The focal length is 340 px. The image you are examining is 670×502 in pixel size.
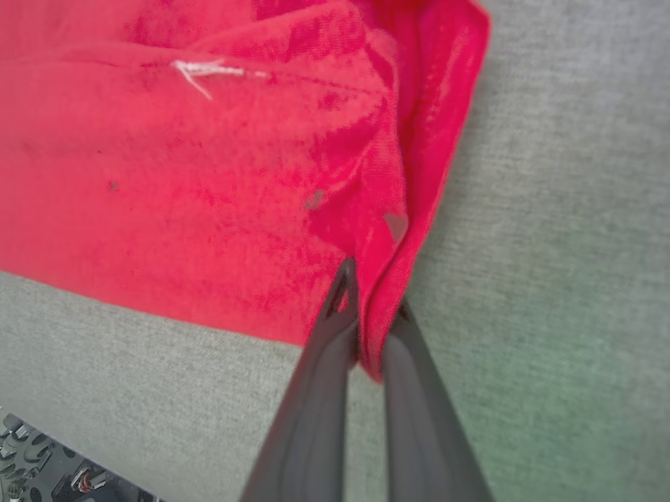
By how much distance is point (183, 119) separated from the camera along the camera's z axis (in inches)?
4.23

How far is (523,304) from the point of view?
0.277 feet

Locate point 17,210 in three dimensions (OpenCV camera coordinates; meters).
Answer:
(-0.126, -0.016, 0.141)

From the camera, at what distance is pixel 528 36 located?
80mm

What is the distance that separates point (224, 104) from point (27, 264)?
0.111 meters

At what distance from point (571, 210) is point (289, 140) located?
0.252ft

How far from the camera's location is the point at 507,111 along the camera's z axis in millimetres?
83

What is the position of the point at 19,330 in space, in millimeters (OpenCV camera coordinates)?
(-142, 36, 160)

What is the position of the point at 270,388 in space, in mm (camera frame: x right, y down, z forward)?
(-21, 45, 114)

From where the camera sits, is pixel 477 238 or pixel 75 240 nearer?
pixel 477 238

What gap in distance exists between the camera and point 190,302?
12.0 cm

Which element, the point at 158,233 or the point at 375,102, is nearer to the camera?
the point at 375,102

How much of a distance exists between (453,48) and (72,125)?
12.4 cm

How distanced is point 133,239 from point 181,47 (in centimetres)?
6.6

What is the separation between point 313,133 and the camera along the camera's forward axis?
3.73 inches

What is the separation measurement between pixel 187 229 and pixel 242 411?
6.4 cm

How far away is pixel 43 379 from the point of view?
0.523ft

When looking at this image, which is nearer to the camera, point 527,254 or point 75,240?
point 527,254

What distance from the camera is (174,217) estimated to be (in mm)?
116

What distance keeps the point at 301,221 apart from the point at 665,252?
92mm

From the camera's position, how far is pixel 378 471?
0.103m
